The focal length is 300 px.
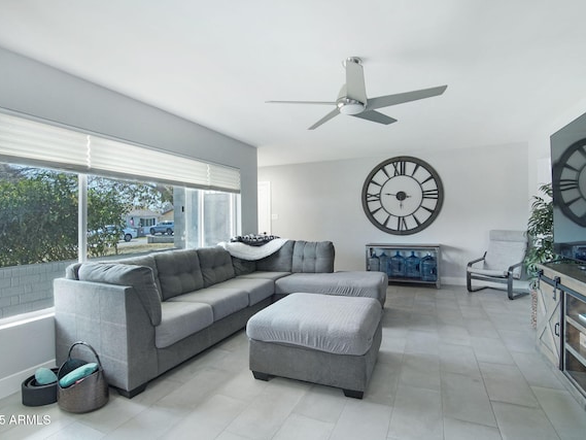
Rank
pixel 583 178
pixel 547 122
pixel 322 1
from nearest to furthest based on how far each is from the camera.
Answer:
pixel 322 1, pixel 583 178, pixel 547 122

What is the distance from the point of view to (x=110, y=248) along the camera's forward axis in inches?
118

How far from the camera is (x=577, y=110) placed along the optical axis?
9.86 feet

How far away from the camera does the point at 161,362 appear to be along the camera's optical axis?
7.39 ft

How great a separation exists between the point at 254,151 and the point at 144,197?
216cm

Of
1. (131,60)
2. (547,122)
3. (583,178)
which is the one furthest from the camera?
(547,122)

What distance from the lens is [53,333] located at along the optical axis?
95.9 inches

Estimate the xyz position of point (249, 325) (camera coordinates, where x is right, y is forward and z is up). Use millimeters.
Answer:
(-319, 2249, -783)

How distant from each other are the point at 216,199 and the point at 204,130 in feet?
3.24

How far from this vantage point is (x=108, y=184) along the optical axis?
9.82 feet

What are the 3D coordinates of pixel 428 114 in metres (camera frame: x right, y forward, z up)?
(1.59, 3.43, 1.23)

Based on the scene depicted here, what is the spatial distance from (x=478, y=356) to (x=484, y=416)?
2.89 ft

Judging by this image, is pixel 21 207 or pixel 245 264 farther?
pixel 245 264

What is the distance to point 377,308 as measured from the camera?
2396 mm

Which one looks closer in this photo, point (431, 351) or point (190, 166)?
point (431, 351)

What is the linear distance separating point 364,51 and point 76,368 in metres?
3.05

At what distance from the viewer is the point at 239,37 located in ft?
6.54

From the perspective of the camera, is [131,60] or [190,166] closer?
[131,60]

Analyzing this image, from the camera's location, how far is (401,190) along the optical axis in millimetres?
5486

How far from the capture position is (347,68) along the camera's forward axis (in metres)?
2.15

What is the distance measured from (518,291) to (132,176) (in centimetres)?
554

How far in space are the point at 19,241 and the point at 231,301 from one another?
5.57ft

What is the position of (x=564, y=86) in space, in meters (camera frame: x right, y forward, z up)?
(2.47, 2.60, 1.21)
